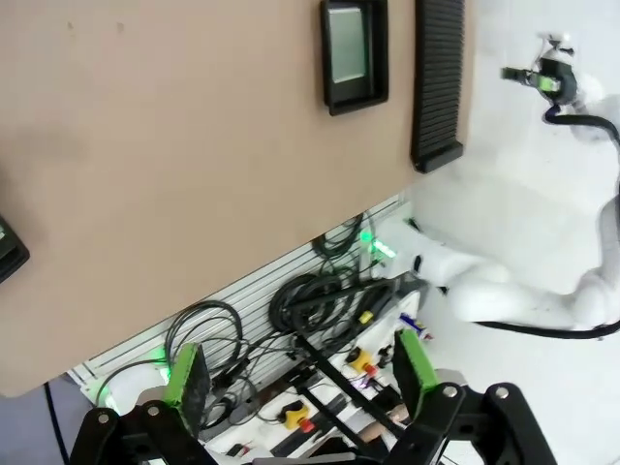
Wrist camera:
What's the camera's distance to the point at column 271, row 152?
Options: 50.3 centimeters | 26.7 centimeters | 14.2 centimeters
50.3 centimeters
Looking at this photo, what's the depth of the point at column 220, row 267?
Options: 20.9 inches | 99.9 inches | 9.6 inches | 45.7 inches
20.9 inches
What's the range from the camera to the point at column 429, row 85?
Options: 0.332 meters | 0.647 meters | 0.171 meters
0.647 meters
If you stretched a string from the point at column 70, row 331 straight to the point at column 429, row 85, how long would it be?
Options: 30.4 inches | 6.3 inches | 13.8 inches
30.4 inches
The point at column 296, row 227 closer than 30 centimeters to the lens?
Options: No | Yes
No
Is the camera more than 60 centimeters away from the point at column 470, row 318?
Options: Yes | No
Yes
